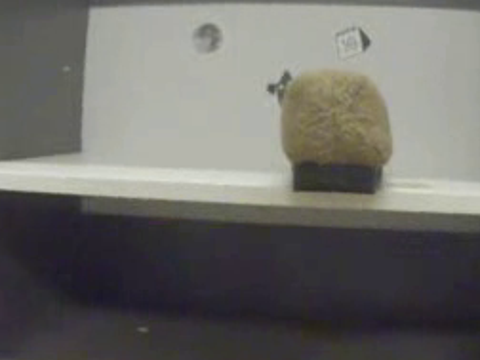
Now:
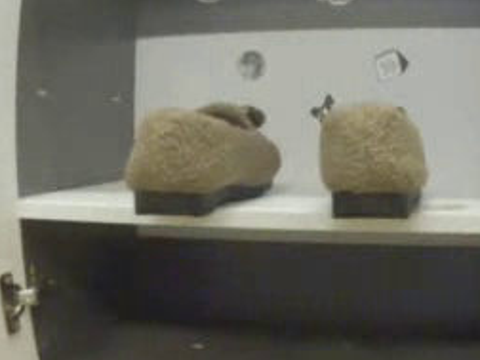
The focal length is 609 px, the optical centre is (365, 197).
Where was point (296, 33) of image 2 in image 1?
[255, 7]
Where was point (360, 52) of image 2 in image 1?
[322, 28]
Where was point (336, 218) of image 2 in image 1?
[295, 191]
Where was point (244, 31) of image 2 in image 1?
[203, 3]
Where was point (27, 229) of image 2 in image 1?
out of view
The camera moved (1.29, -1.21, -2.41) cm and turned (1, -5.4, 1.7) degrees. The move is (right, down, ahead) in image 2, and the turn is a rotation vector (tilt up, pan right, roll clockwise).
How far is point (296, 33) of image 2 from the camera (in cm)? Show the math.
In image 1: (255, 7)
Lens distortion: too large to triangulate
Depth ≈ 70.1 cm
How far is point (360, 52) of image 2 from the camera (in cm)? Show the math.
In image 1: (322, 28)
Lens distortion: too large to triangulate
Depth ≈ 69.5 cm
